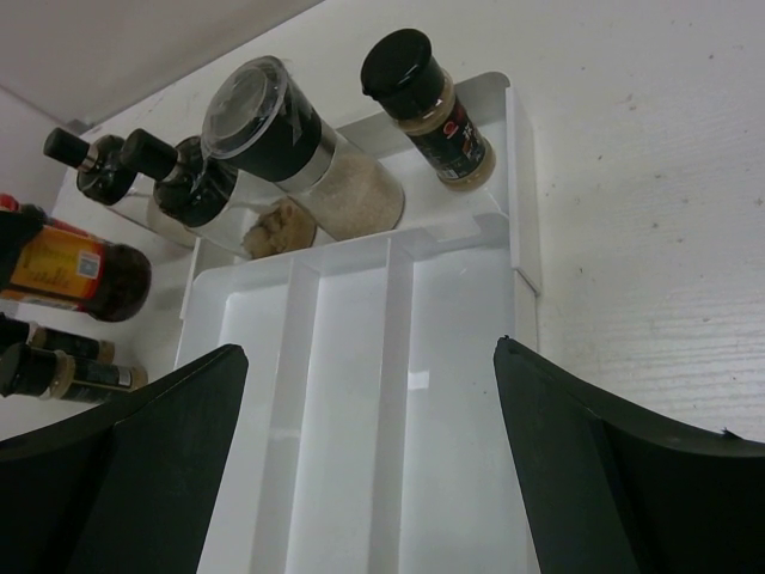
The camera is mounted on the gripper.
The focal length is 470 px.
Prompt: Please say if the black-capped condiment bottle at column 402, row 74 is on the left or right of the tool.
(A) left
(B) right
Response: (B)

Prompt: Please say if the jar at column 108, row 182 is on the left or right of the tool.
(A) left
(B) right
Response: (A)

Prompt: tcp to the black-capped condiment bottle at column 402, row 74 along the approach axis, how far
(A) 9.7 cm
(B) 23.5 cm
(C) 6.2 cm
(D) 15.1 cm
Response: (D)

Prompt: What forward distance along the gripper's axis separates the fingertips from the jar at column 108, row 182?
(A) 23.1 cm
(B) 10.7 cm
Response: (A)

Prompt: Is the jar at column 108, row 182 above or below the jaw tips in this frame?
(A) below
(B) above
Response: (B)

